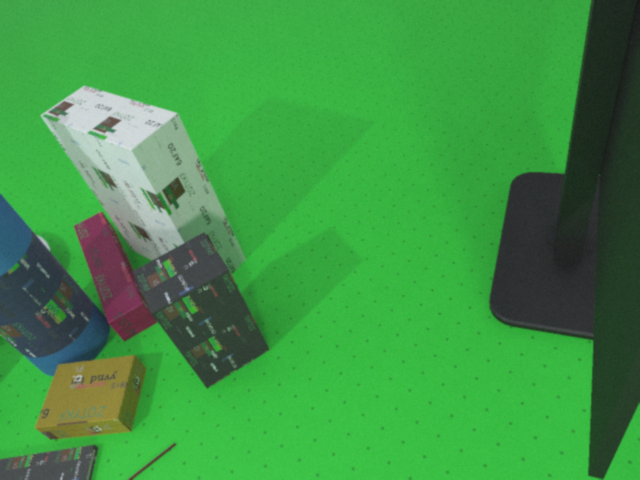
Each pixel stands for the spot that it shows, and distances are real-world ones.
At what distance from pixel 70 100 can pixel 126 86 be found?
0.508 metres

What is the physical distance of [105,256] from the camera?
653 mm

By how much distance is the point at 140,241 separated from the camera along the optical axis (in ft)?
2.162

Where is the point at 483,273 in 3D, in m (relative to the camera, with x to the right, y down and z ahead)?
(0.172, 0.035, 0.568)

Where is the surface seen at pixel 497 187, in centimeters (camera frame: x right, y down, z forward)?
(21.4, -6.3, 64.9)

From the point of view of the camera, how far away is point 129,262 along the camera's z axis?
0.688 m

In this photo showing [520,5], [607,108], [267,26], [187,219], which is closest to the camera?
[607,108]

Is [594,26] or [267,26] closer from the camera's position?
[594,26]

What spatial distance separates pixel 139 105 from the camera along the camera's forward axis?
52.9 cm

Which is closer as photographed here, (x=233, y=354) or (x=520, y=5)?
(x=233, y=354)

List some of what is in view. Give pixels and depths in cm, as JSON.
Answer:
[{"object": "box", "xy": [201, 309], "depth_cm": 47.4}]

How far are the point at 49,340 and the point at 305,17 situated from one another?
0.808 metres

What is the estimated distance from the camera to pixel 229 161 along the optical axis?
0.801m

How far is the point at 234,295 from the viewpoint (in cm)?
48.5

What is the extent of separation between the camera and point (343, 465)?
462 mm

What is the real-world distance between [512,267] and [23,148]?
2.796 feet

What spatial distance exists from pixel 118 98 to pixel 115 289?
0.211 m

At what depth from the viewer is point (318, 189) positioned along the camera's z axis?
28.17 inches
